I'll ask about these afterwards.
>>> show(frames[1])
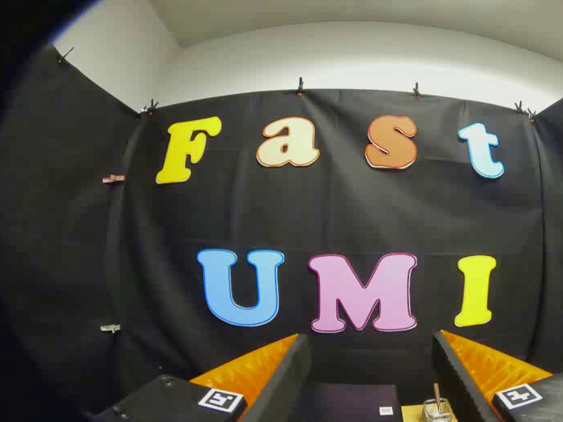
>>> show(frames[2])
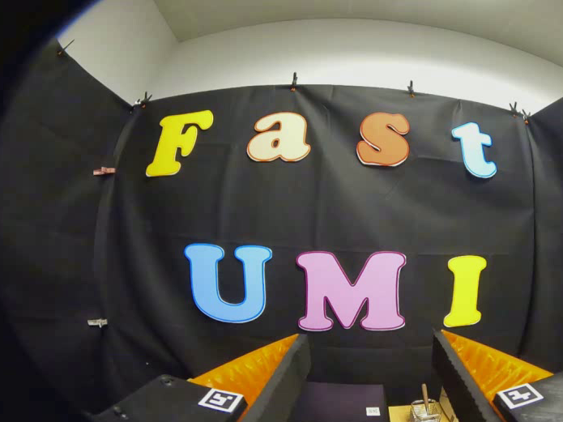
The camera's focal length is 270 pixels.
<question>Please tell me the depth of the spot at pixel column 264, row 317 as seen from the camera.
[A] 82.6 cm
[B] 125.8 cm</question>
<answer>A</answer>
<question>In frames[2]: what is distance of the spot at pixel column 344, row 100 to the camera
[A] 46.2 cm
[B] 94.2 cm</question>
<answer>B</answer>
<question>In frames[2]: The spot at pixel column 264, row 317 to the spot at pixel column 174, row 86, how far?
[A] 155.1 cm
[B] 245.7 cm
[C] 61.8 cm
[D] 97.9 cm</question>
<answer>A</answer>
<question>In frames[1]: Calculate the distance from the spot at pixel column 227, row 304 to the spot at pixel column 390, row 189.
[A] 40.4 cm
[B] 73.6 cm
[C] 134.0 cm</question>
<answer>B</answer>
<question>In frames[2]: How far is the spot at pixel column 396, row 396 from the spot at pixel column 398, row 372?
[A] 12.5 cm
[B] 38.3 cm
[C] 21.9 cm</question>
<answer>A</answer>
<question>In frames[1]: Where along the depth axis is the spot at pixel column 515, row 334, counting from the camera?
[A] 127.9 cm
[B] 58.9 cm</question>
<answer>B</answer>
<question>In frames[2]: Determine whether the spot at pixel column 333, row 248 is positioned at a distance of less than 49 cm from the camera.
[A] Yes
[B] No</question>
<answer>B</answer>
